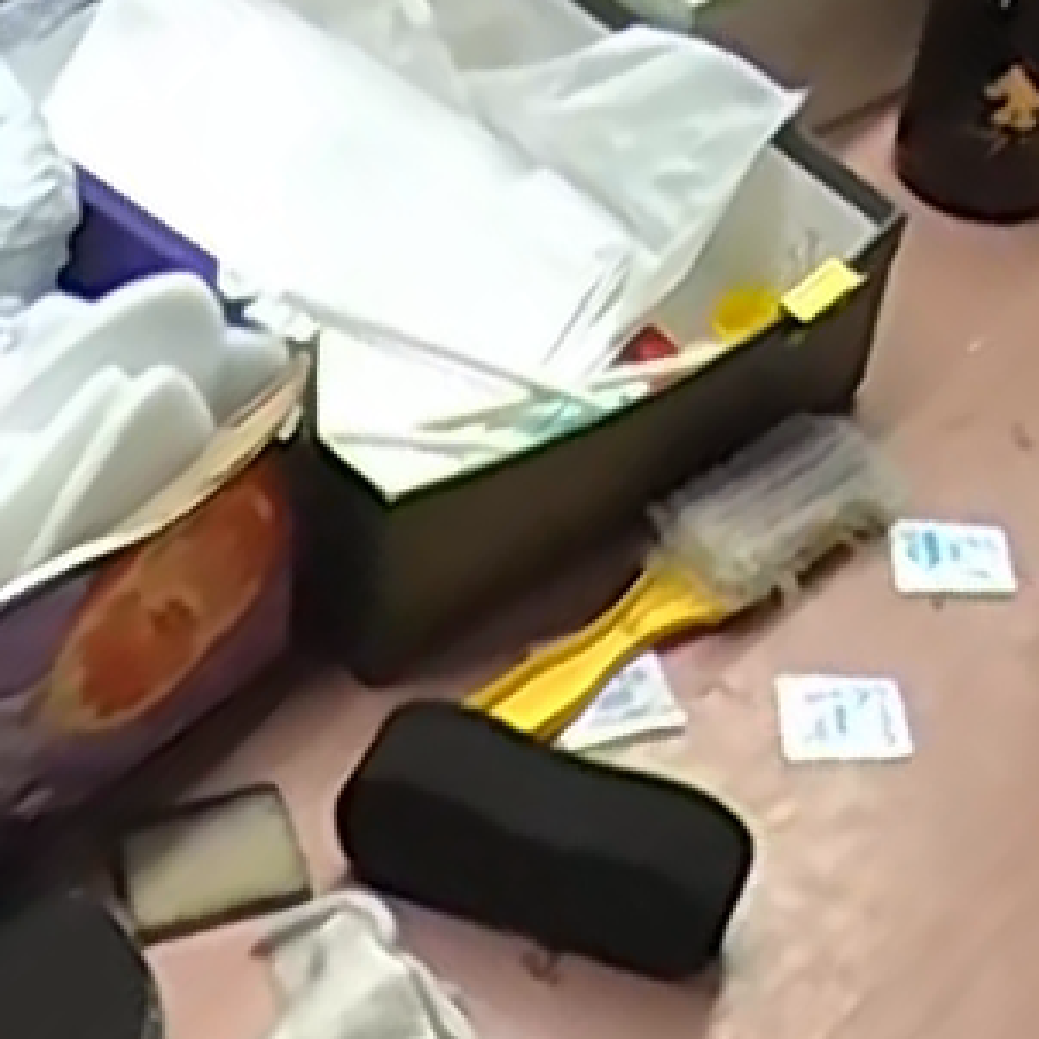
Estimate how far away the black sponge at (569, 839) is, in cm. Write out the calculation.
Edges: (349, 774), (735, 909)
Real size ≈ 13.1 cm
Apparent size = sqrt((735 - 349)^2 + (909 - 774)^2) = 409 px
Focal length ≈ 2350 px
Depth = focal length * real size / apparent size = 2350 * 13.1 / 409 = 75.3 cm
